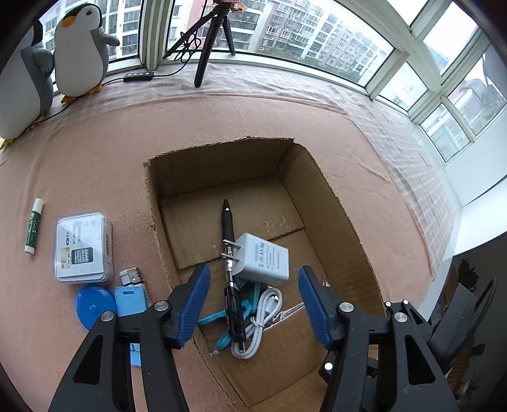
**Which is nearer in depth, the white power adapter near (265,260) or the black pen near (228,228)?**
The white power adapter.

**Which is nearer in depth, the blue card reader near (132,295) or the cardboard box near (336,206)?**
The blue card reader.

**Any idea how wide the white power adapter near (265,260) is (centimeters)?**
5.1 centimeters.

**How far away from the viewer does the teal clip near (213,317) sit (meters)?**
0.158 meters.

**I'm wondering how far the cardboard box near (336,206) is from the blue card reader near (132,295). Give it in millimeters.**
218 millimeters.

